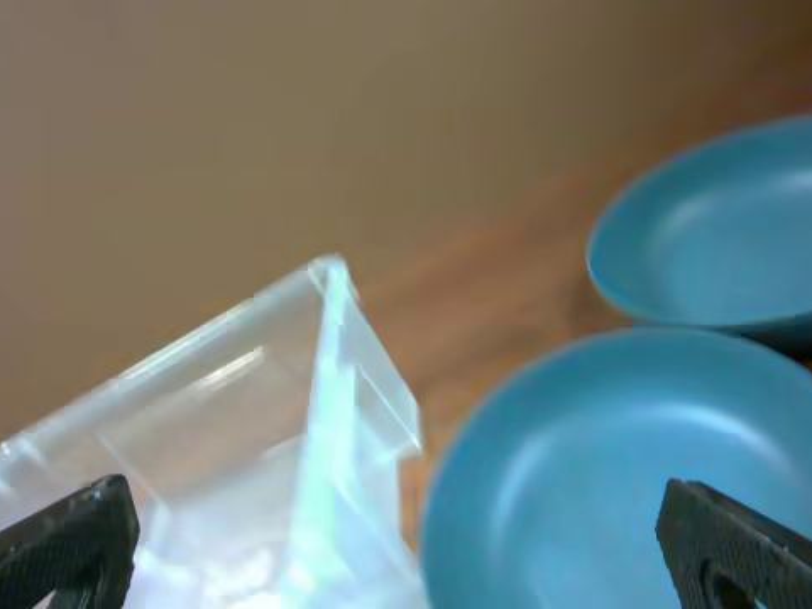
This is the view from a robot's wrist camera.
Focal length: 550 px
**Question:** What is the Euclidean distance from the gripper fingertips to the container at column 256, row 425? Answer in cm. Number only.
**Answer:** 40

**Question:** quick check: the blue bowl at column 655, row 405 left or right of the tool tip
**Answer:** right

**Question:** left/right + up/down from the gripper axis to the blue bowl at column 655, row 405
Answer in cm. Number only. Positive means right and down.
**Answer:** [14, 11]

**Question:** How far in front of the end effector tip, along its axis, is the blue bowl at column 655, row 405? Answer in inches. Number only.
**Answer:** 7

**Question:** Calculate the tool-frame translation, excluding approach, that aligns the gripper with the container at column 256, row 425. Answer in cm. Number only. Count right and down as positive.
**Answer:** [-13, 22]

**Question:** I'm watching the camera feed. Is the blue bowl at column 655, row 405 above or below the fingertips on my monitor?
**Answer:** above

